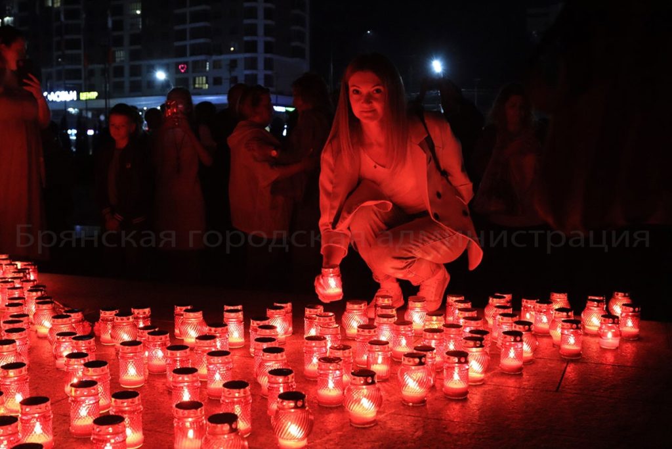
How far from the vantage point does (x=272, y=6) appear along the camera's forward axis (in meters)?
72.2

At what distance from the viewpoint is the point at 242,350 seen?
450 cm

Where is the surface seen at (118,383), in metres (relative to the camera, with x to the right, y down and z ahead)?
(-1.06, 0.77, 3.86)

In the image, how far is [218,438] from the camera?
269 centimetres

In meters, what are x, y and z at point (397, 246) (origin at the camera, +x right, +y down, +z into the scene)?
(0.39, 0.14, 5.02)

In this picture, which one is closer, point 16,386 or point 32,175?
point 16,386

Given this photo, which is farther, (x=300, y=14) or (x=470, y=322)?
(x=300, y=14)

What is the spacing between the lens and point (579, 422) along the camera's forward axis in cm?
331

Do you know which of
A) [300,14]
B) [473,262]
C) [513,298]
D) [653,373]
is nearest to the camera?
[653,373]

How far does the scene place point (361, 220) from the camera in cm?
516

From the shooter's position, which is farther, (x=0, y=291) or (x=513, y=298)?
(x=513, y=298)

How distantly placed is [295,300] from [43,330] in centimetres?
184

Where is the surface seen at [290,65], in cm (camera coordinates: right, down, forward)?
(-418, -1454, 7244)

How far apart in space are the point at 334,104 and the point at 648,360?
393 centimetres

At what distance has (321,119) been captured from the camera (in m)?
6.48

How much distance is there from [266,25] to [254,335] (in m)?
70.0

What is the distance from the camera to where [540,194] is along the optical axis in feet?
7.58

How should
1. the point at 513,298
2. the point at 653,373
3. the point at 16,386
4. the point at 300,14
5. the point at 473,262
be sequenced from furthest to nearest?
the point at 300,14, the point at 513,298, the point at 473,262, the point at 653,373, the point at 16,386

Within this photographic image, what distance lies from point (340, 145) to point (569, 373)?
2014 millimetres

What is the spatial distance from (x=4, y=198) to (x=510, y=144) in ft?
14.2

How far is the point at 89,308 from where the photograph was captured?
5609 millimetres

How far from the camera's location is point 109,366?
417 cm

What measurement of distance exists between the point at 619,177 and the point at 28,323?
11.5 ft
